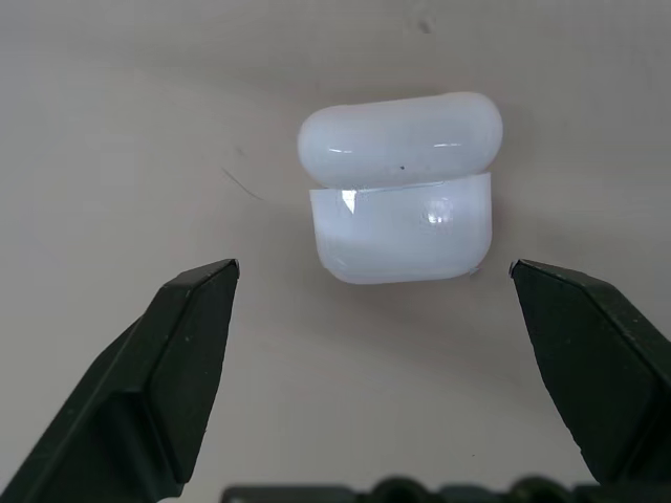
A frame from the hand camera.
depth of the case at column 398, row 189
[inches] Around 4.1 inches.
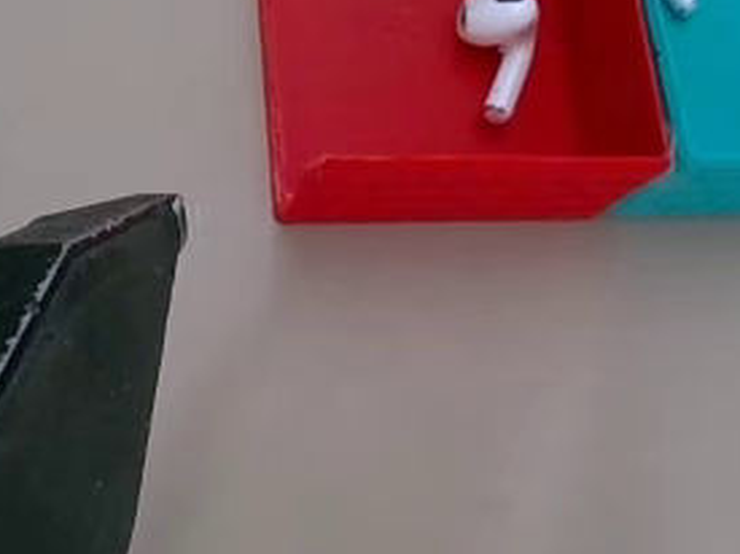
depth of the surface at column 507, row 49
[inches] Around 8.9 inches.
